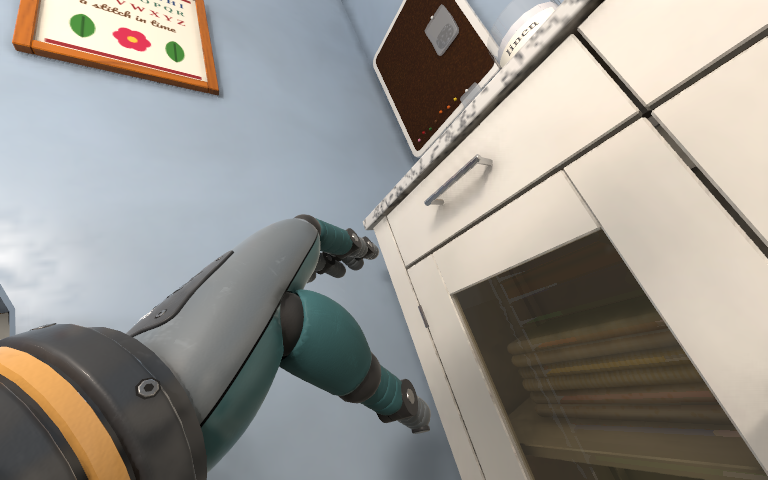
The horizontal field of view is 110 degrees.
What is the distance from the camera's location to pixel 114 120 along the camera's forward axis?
57.1 cm

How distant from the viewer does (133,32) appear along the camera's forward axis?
682 millimetres

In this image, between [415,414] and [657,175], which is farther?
[657,175]

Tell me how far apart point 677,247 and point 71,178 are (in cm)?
86.2

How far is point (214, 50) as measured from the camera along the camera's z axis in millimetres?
813

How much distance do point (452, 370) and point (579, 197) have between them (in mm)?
315

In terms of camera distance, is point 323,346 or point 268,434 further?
point 268,434

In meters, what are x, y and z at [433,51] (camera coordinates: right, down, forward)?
(0.176, -0.669, 0.960)

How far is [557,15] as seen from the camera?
0.28 meters

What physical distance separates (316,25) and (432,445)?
1.58 meters

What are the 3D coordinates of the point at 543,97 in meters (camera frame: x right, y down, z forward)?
(0.182, -0.163, 0.309)

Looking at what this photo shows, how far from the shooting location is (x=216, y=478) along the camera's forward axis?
41.0 centimetres

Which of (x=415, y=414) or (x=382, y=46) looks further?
(x=382, y=46)

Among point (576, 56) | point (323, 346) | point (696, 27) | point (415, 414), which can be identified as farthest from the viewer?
point (576, 56)

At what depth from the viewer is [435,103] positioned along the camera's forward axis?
968 millimetres

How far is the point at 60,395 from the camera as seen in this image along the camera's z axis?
0.04 meters

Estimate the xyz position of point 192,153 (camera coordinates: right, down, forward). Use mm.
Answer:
(-444, -201, 628)

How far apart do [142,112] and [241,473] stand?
75.2 centimetres

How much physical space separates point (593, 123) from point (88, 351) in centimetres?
37.5

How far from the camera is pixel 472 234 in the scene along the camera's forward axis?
39.5 centimetres

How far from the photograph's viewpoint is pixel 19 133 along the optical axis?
1.568ft

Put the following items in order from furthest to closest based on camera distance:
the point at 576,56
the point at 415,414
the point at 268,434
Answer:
the point at 268,434 > the point at 576,56 > the point at 415,414

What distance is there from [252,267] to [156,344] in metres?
0.03
